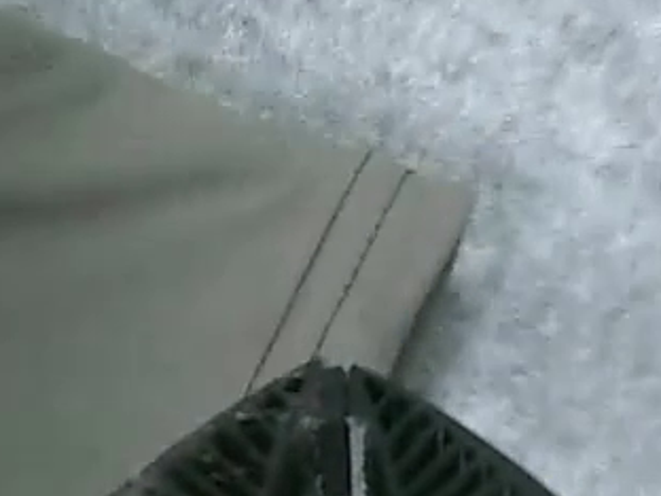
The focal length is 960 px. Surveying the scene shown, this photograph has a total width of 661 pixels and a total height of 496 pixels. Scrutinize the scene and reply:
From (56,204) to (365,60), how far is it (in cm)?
6.3

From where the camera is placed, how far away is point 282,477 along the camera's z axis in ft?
0.36

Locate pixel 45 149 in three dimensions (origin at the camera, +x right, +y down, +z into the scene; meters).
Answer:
(-0.051, -0.018, 0.180)

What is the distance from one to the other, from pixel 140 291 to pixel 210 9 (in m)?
0.05

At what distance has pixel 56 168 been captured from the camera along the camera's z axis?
18.0 cm

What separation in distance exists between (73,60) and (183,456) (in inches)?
3.88

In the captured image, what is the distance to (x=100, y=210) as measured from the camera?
0.594 ft

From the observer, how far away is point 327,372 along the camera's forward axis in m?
0.13

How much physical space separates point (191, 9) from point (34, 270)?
56 mm

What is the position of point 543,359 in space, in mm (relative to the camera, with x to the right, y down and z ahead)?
(44, 23, 196)

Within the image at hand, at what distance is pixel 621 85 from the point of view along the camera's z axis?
192 mm

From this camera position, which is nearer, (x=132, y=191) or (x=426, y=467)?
(x=426, y=467)

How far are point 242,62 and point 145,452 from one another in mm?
75

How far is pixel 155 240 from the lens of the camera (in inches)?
7.16

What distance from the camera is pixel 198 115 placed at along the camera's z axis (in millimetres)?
184

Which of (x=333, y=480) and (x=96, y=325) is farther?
(x=96, y=325)

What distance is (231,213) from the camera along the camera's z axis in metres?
0.18

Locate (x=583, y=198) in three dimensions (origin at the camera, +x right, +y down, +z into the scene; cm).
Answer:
(5.2, -1.0, 19.4)

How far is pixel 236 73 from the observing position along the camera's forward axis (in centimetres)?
18.5

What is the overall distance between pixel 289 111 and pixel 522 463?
0.09 meters

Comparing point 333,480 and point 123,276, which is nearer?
point 333,480
